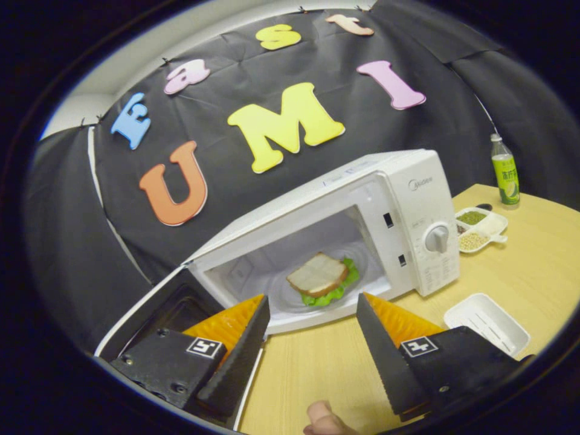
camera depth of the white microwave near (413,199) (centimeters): 20.1
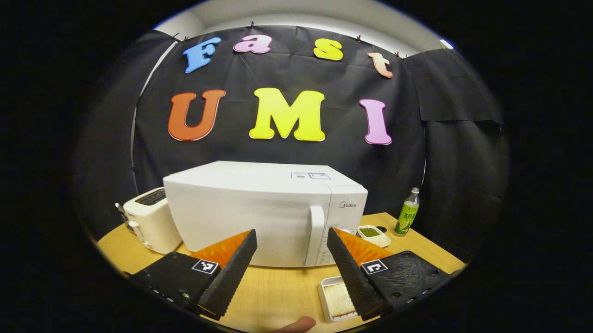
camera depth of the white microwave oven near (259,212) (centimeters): 22.8
